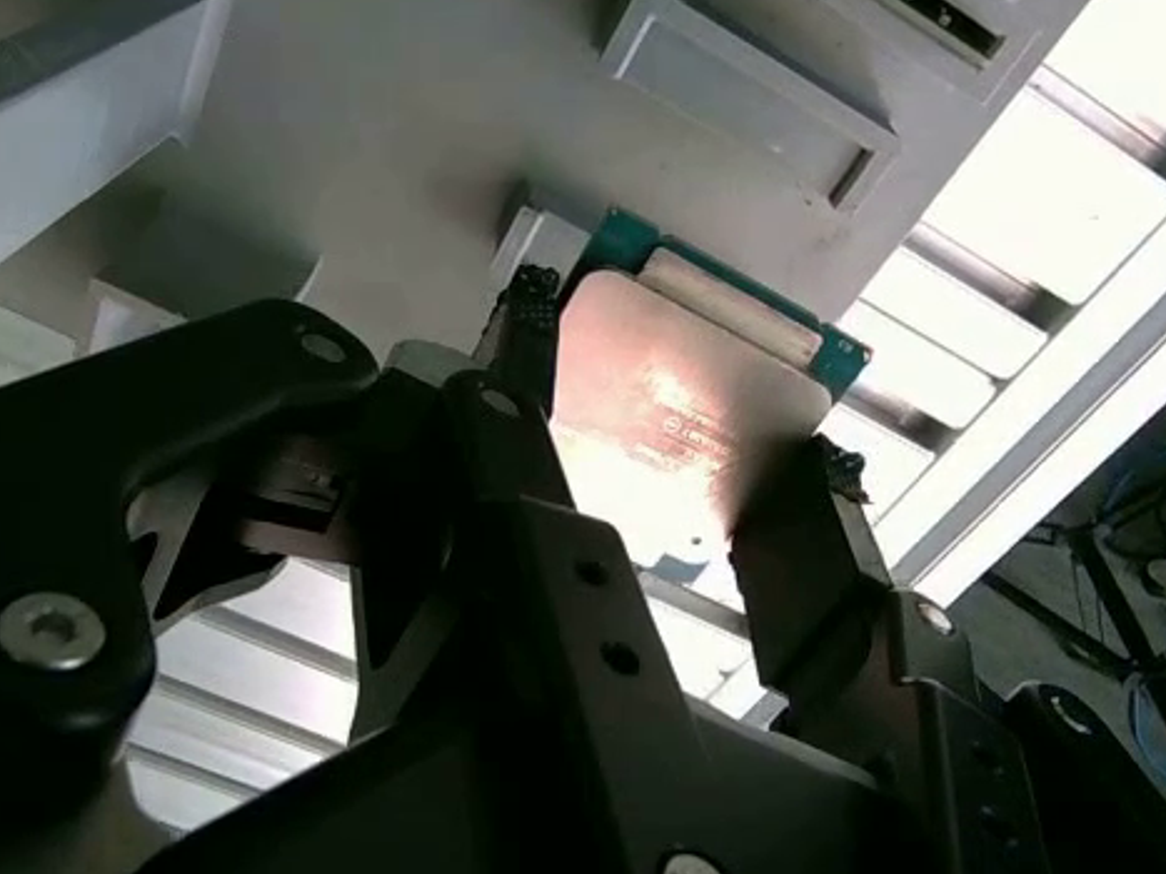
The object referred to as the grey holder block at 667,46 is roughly 0.057 m long.
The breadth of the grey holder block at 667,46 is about 0.015 m.
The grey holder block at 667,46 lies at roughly 0.179 m from the camera.
